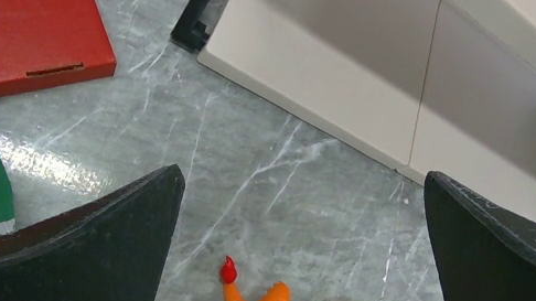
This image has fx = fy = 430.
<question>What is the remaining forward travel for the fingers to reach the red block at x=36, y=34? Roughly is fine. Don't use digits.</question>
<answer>fifteen centimetres</answer>
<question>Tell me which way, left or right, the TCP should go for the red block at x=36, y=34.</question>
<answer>left</answer>
